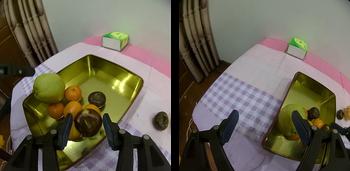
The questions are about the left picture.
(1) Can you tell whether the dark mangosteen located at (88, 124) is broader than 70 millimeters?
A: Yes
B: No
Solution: B
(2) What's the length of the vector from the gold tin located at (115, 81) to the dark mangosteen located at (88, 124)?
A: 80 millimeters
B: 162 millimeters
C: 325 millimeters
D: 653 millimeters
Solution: B
